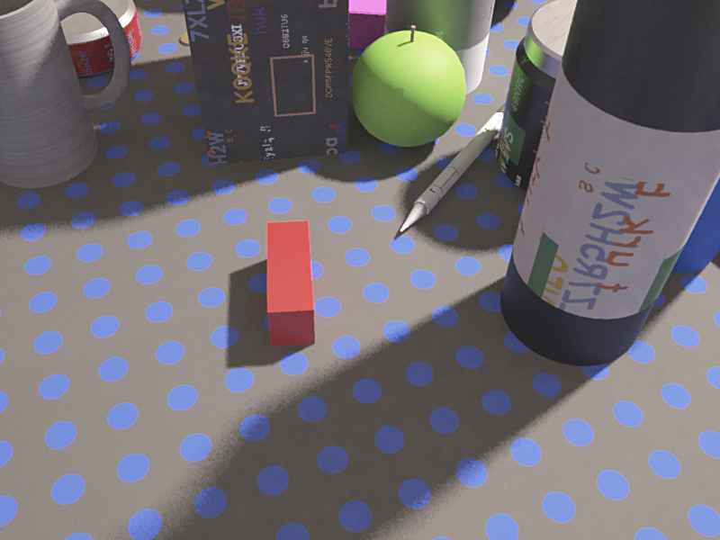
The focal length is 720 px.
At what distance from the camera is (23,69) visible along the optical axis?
40.1 centimetres

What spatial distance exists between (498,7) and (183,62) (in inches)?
10.69

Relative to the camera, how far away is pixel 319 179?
0.469 meters

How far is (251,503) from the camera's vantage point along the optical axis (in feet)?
1.058

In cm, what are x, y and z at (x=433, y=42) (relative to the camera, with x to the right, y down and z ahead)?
(4.6, -14.3, 45.5)

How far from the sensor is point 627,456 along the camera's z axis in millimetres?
342

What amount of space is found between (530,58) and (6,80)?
29.3 cm

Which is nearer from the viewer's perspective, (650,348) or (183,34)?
(650,348)

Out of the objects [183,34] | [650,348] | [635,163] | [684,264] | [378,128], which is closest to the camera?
[635,163]

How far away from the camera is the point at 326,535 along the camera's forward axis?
0.314m

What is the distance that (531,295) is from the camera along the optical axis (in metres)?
0.359

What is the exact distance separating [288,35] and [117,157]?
0.486 ft

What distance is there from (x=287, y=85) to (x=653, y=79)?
0.797ft

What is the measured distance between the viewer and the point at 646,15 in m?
0.242

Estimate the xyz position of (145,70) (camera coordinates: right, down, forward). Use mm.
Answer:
(-162, -151, 547)

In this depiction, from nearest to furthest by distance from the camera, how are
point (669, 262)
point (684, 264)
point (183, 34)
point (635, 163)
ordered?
point (635, 163)
point (669, 262)
point (684, 264)
point (183, 34)

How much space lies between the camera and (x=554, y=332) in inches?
14.27

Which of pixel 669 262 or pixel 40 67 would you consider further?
pixel 40 67

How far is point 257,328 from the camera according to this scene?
387 mm

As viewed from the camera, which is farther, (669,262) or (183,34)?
(183,34)

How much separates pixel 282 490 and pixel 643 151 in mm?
210

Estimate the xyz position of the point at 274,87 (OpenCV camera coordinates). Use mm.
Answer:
(-52, -111, 440)

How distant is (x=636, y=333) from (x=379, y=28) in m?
0.314
